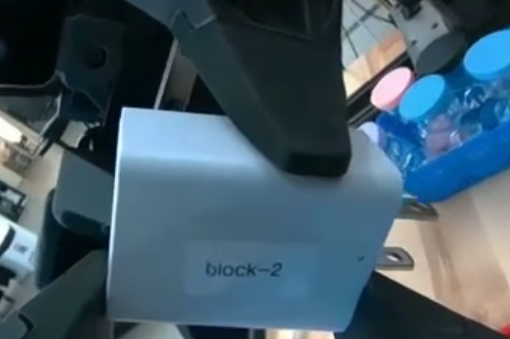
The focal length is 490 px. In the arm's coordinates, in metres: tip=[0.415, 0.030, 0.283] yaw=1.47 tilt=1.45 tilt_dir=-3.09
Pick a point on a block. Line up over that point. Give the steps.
Block: at (139, 297)
Going straight down, the gripper lands: below the picture
Error right in the picture ≈ -0.003 m
Error up in the picture ≈ -0.019 m (measured parallel to the ground, though from here the point appears above the landing spot)
Picture right, in the arm's axes = (cos(yaw), sin(yaw)) = (cos(1.47), sin(1.47)) = (0.101, 0.995)
Picture up, in the arm's axes = (-sin(yaw), cos(yaw)) = (-0.995, 0.101)
Move = error right × picture right + error up × picture up = -0.003 × (0.101, 0.995) + (-0.019) × (-0.995, 0.101) = (0.019, -0.005) m
Goal = tip + move = (0.415, 0.030) + (0.019, -0.005) = (0.434, 0.025) m
Distance to move = √(0.019² + (-0.005)²) = 0.01965 m
Lined up already (within 0.02 m)? 0.01965 < 0.02, so yes
